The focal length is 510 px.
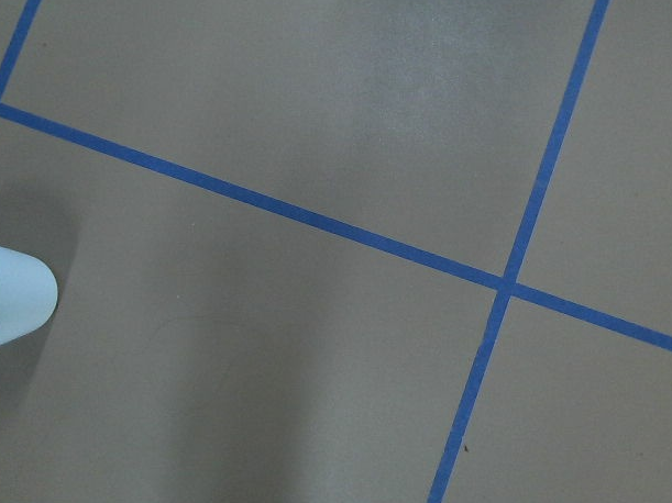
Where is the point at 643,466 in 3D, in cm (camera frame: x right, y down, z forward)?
(22.0, 15.4, 36.2)

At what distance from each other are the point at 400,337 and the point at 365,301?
0.119 ft

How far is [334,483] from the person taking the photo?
36.2 centimetres

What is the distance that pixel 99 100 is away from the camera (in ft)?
1.226

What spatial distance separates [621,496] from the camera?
0.362 meters

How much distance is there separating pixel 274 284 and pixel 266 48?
17.5cm

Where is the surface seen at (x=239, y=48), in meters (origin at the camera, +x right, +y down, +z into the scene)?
(-0.072, -0.151, 0.375)

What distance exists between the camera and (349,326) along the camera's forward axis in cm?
36.7

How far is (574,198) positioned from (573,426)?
0.541 ft

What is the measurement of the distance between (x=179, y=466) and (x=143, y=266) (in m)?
0.146

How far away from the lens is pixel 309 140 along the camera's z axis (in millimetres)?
372

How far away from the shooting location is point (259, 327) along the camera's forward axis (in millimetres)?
366

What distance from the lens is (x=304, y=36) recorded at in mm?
376

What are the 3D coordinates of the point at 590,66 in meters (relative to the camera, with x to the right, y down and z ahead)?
(0.188, -0.137, 0.375)

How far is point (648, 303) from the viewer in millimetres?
367

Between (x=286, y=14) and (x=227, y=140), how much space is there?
10.4 centimetres

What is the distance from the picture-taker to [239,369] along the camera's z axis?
1.198ft

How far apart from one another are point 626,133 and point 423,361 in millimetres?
225
